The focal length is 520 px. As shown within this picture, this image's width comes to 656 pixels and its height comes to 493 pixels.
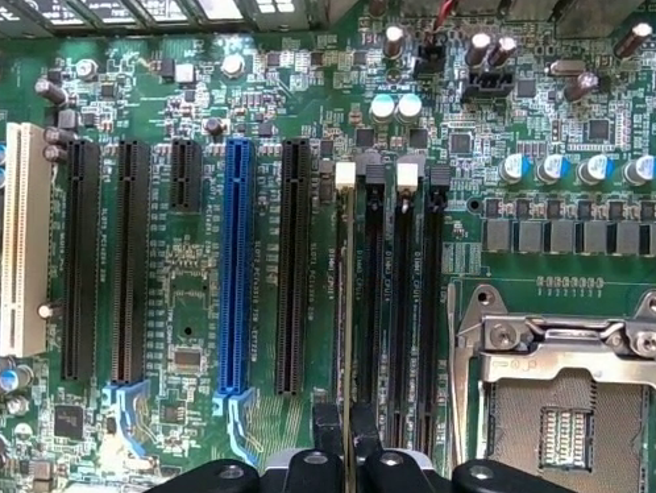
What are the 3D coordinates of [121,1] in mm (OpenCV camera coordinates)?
(-71, -84, 179)

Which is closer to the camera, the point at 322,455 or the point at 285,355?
the point at 322,455

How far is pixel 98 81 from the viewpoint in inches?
7.80

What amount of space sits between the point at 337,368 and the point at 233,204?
69 millimetres

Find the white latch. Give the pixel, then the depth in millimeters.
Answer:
(344, 174), 171 millimeters

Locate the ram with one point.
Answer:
(344, 293)

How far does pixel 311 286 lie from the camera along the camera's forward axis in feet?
0.61

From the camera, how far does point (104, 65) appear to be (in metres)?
0.20

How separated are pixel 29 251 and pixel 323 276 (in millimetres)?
109

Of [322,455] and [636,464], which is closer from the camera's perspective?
[322,455]

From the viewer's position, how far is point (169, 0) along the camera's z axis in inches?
7.00

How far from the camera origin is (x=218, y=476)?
9.8 cm

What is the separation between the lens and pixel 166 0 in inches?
7.00

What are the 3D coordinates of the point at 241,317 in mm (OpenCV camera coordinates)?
(-31, 25, 181)

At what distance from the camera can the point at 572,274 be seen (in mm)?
181

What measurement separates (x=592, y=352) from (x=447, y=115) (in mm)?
94

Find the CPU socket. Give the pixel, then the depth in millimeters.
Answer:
[565, 411], 176 millimeters

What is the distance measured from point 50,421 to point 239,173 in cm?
12.1

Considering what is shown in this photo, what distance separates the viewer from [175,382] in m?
0.19

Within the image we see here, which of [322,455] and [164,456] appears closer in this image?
[322,455]
